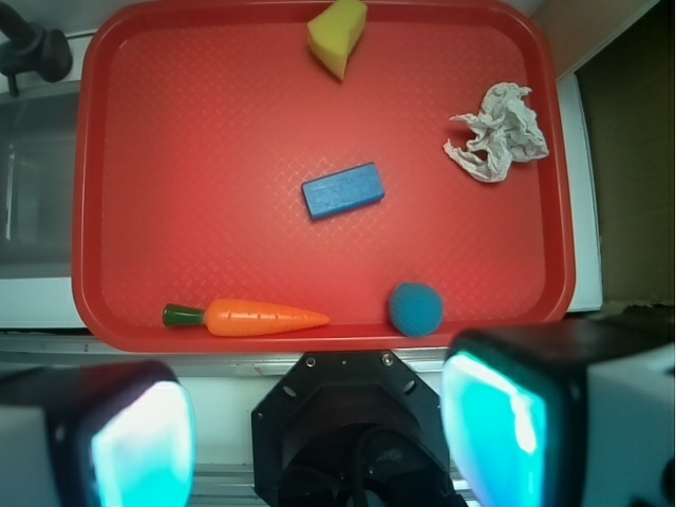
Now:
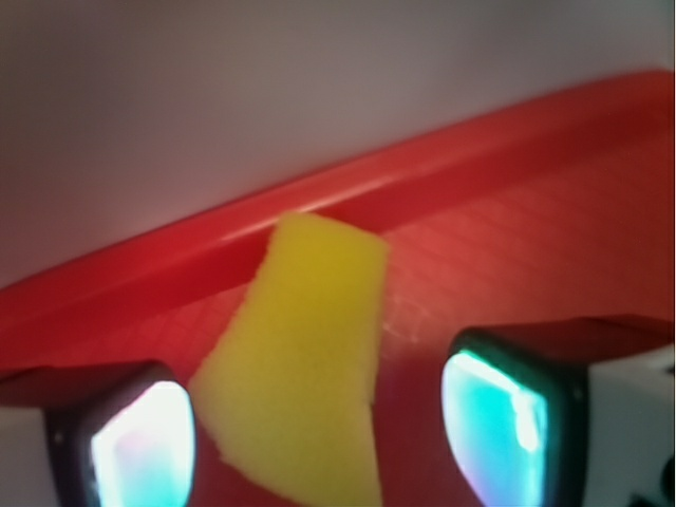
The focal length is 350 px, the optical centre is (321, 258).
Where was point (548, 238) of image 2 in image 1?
[425, 44]
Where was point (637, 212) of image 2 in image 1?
[460, 49]
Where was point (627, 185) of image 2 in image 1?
[461, 40]
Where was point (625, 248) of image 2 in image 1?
[449, 56]
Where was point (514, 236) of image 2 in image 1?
[414, 39]
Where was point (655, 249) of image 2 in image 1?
[460, 61]
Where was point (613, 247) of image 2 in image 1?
[445, 54]
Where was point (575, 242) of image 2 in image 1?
[433, 48]
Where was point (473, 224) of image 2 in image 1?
[403, 32]
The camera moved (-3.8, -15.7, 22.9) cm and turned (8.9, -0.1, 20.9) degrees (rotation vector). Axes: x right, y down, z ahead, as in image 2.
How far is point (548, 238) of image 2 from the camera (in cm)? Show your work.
Same point in image 1: (425, 44)
Lens distortion: too large to triangulate
Estimated depth ≈ 9.7 cm
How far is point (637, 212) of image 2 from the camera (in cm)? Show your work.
Same point in image 1: (460, 49)
Lens distortion: too large to triangulate
Estimated depth ≈ 9.8 cm
